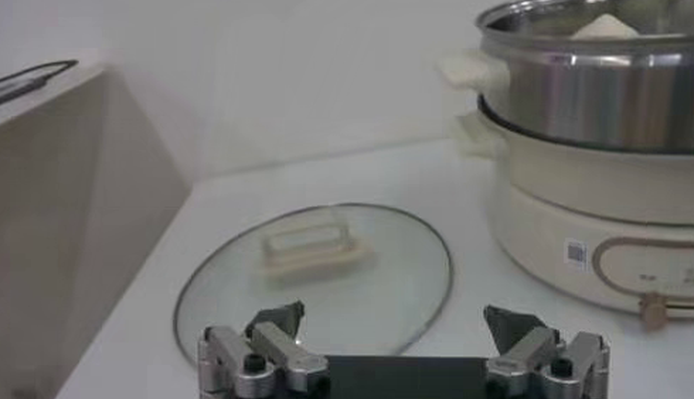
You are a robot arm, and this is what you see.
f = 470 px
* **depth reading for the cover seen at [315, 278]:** 480 mm
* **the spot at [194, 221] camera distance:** 643 mm
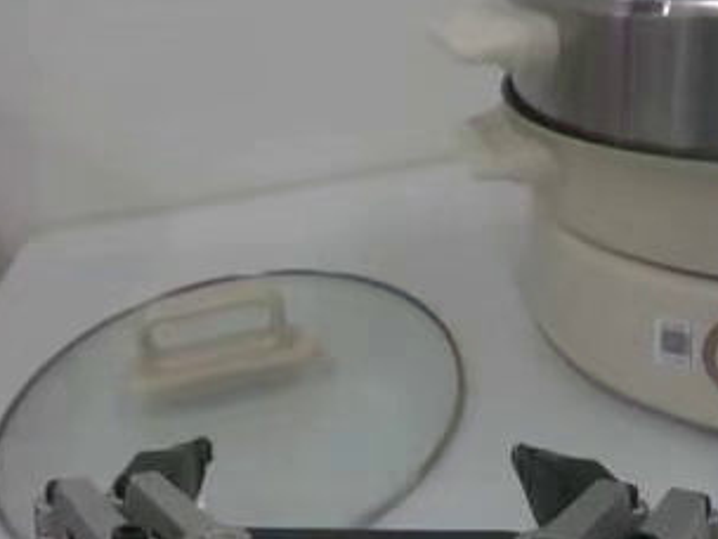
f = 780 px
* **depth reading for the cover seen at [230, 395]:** 464 mm
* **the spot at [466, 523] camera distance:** 360 mm
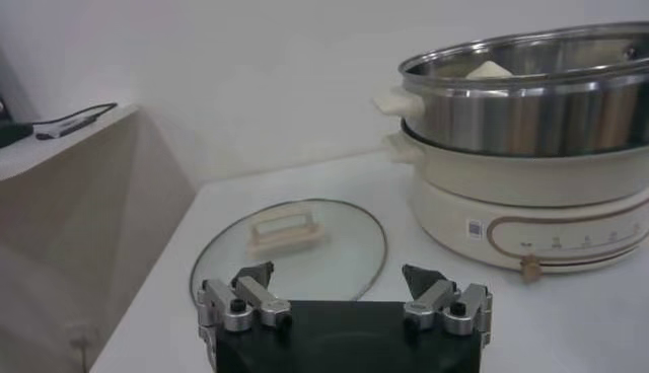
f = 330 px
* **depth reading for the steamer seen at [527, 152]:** 300 mm
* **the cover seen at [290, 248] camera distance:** 488 mm
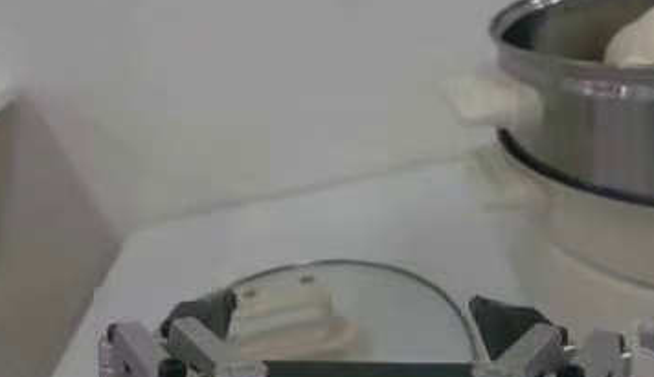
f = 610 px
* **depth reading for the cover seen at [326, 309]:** 447 mm
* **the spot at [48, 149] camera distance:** 719 mm
